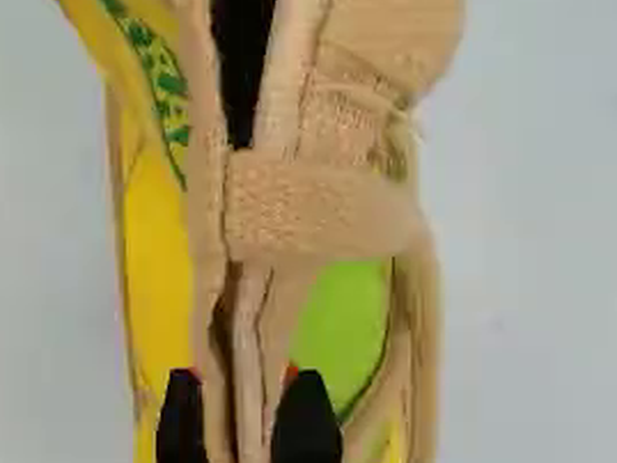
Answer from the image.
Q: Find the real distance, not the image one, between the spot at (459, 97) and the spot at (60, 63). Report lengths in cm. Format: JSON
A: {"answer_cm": 61.0}
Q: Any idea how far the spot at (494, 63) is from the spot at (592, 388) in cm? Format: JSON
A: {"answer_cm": 53.8}
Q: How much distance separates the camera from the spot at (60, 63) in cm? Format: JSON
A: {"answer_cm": 81.3}
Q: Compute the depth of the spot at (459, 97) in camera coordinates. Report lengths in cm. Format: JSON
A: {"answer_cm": 87.3}
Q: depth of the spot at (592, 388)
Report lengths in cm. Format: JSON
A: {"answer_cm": 92.2}
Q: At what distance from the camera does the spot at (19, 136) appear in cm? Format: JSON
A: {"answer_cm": 81.3}
